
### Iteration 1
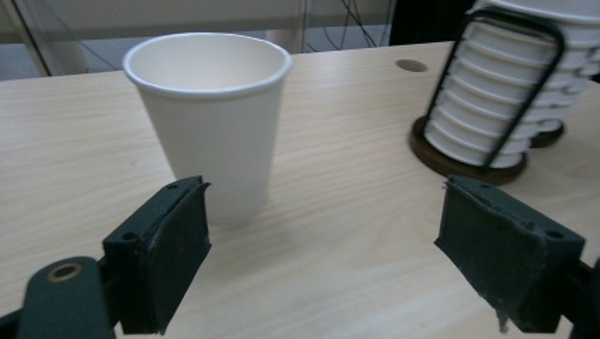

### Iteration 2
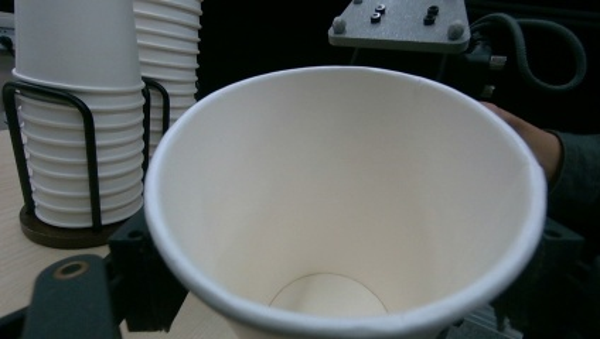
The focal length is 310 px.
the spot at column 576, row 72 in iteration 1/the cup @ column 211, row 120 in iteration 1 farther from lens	the spot at column 576, row 72 in iteration 1
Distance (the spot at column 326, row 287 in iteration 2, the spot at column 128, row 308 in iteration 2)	9.5 cm
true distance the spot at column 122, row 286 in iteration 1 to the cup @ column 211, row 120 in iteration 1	9.7 cm
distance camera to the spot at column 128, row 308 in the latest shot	7.1 cm
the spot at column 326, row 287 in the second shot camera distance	14.6 cm
